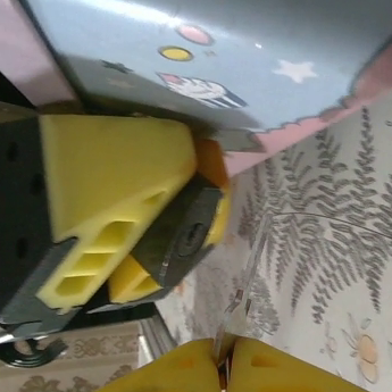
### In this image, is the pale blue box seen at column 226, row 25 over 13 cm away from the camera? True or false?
False.

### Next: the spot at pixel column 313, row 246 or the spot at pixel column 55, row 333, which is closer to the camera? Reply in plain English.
The spot at pixel column 55, row 333 is closest.

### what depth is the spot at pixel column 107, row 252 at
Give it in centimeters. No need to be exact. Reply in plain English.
12 cm from the camera.

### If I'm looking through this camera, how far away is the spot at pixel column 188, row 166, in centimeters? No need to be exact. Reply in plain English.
It's about 11 cm away.

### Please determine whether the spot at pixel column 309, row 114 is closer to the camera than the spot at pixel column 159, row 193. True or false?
True.

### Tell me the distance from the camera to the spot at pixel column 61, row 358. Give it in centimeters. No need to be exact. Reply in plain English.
Its depth is about 70 cm.

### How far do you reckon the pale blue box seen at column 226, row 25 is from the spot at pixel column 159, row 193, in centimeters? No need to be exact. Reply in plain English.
~5 cm

